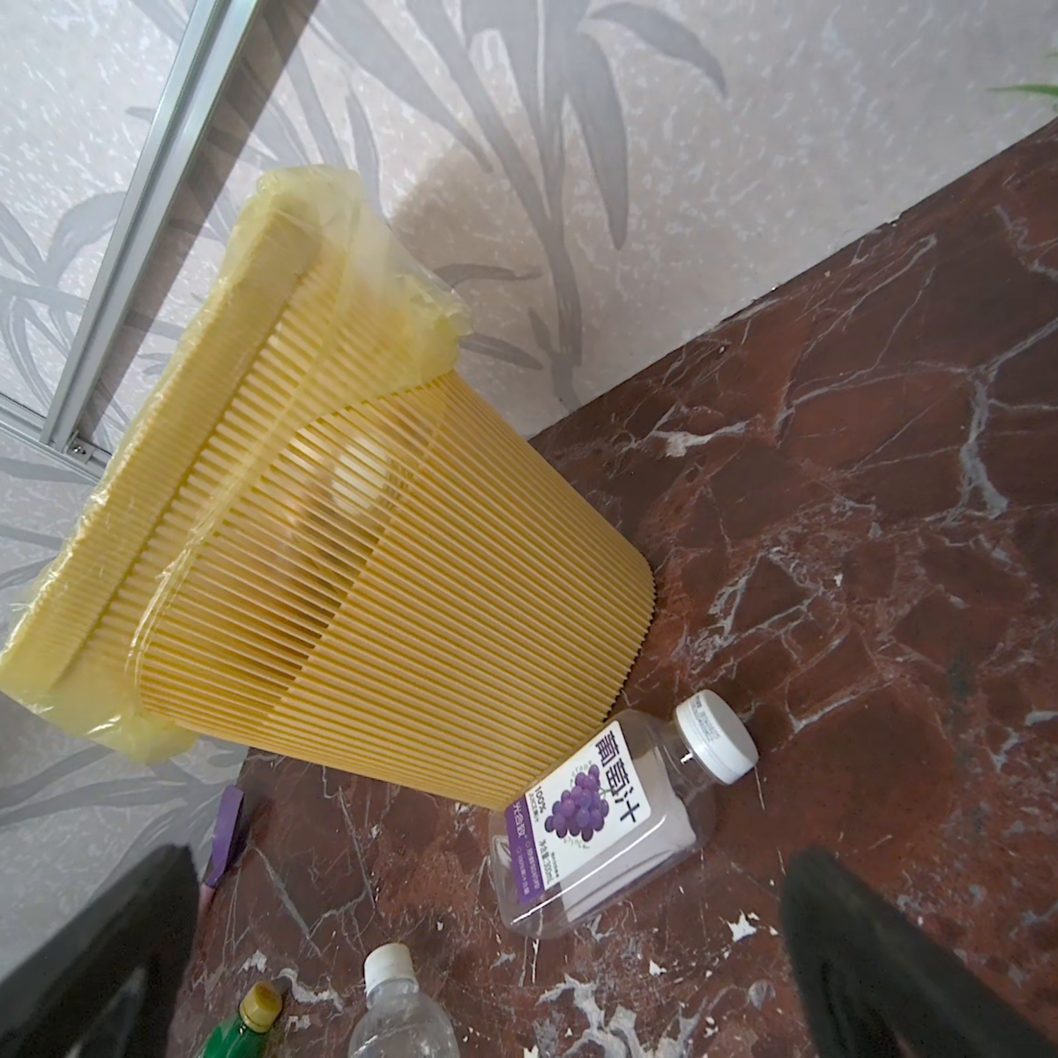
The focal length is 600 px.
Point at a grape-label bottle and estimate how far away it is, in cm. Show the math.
Location: (616, 813)
Opposite edges: (500, 908), (736, 716)
Span in the image = √((736 - 500)² + (908 - 716)²) = 304 px
True span ≈ 16.1 cm
Distance = focal length · true span / span in the image = 600 · 16.1 / 304 = 31.8 cm
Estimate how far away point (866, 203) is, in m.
0.41
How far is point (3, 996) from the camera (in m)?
0.07
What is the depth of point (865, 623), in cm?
29.1
